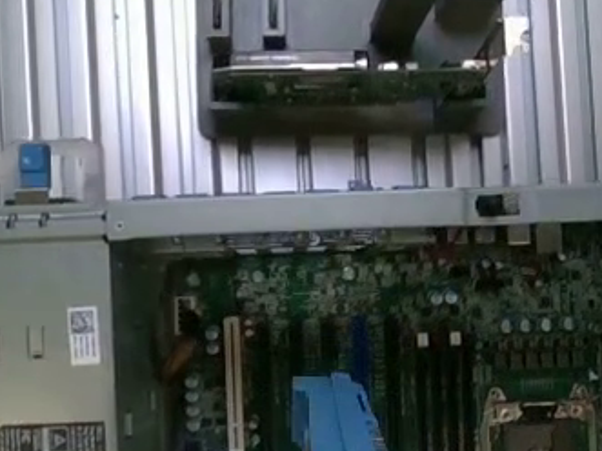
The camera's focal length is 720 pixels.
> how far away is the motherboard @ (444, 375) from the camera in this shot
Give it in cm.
about 46.2 centimeters
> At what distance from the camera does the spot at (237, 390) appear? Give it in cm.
about 44.5 centimeters
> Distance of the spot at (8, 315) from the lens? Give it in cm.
about 31.1 centimeters
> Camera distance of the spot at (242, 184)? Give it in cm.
about 48.4 centimeters
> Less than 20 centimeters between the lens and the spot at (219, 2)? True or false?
false
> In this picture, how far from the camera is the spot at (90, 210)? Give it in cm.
about 31.5 centimeters
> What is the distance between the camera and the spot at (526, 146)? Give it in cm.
about 49.3 centimeters
